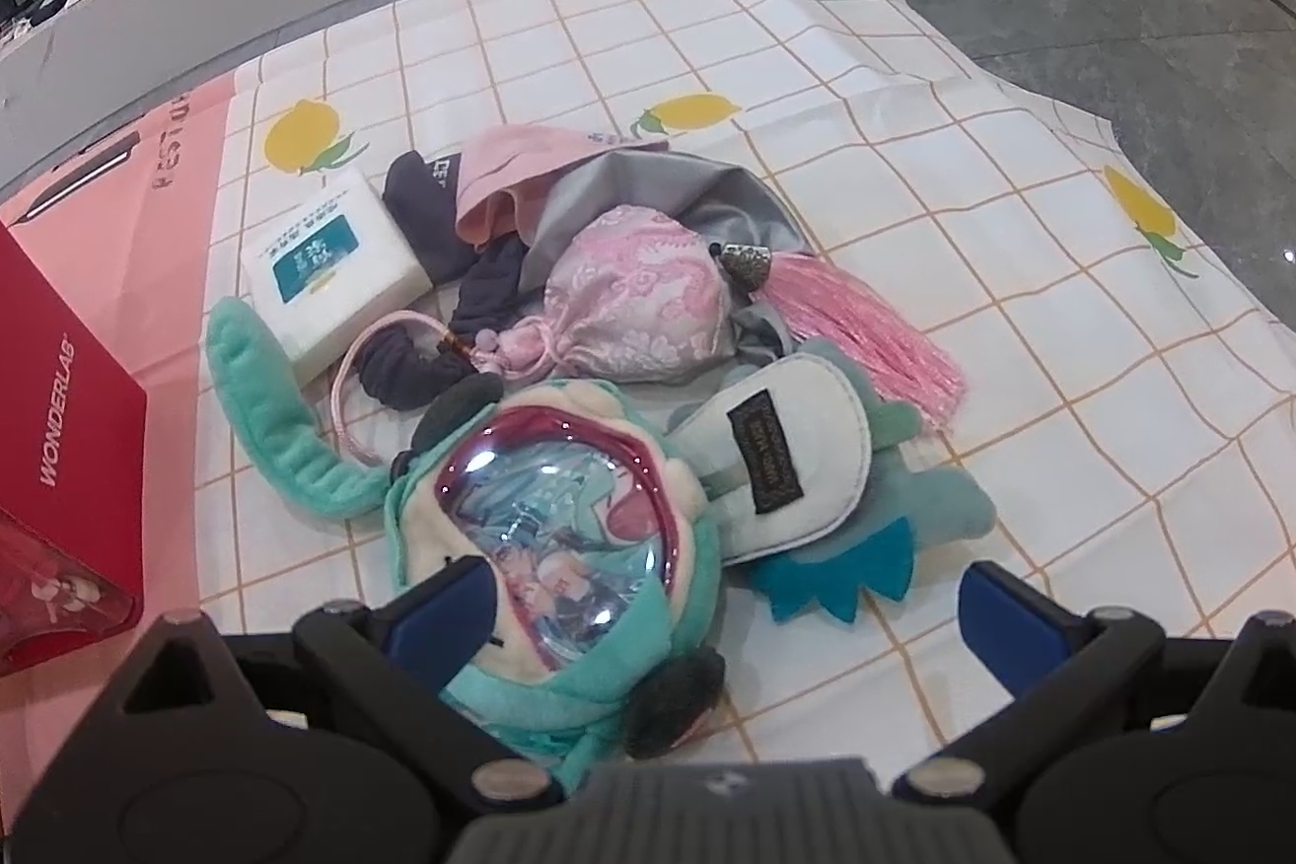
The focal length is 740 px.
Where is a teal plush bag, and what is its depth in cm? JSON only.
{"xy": [555, 516], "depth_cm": 19.8}
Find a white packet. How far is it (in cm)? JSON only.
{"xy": [333, 259], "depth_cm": 25.0}
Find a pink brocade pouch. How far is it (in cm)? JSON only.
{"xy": [634, 299], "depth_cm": 22.4}
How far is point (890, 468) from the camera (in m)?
0.194
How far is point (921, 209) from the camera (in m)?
0.286
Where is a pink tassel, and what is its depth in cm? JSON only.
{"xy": [861, 328], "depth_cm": 23.5}
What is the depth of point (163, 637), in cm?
6.6
